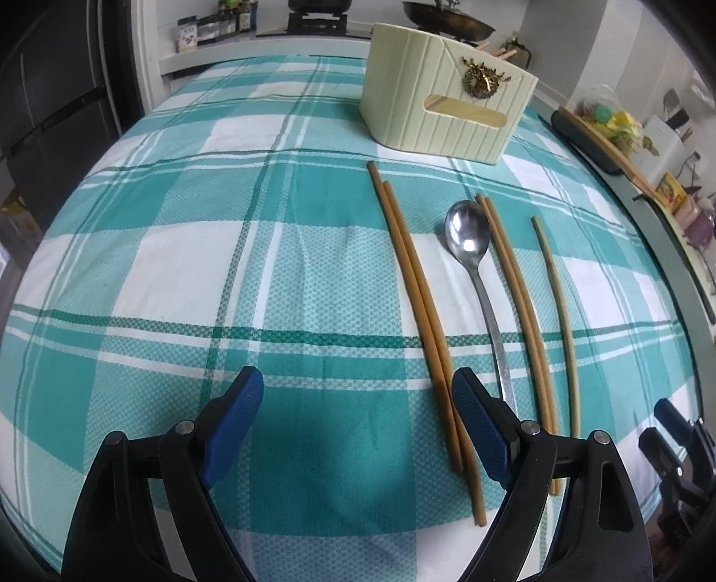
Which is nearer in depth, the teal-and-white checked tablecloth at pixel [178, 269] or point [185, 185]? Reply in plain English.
Closer: the teal-and-white checked tablecloth at pixel [178, 269]
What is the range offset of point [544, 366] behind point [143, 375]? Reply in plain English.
That's about 2.7 cm.
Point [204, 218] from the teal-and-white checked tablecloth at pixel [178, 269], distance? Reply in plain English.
Looks like 4.4 cm.
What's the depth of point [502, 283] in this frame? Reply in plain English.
About 16.8 cm from the camera.
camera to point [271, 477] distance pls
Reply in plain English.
It's 9.6 cm away.
